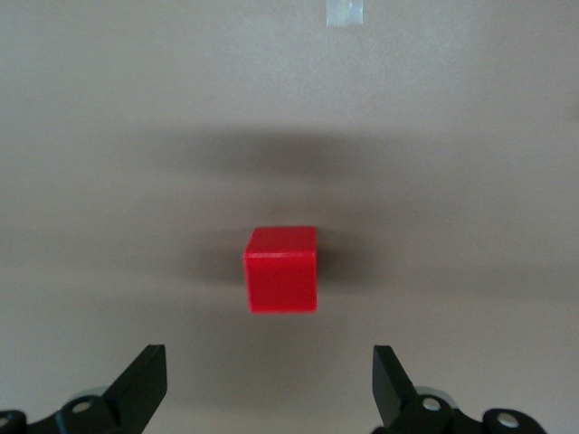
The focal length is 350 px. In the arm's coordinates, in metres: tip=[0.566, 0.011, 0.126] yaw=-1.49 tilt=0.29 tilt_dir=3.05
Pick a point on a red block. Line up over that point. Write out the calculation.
Red block: pixel (280, 253)
Going straight down, the gripper lands at: (282, 271)
Gap right in the picture ≈ -0.001 m
Gap up in the picture ≈ 0.012 m
Picture right, in the arm's axes = (cos(yaw), sin(yaw)) = (cos(-1.49), sin(-1.49)) = (0.081, -0.997)
Picture up, in the arm's axes = (-sin(yaw), cos(yaw)) = (0.997, 0.081)
Move = gap right * picture right + gap up * picture up = -0.001 * (0.081, -0.997) + 0.012 * (0.997, 0.081) = (0.012, 0.002) m
New position = tip + move = (0.566, 0.011) + (0.012, 0.002) = (0.578, 0.013) m
Length of the move = sqrt(0.012^2 + 0.002^2) = 0.012 m
Lined up to begin with (within 0.02 m)? 0.012 < 0.02, so yes
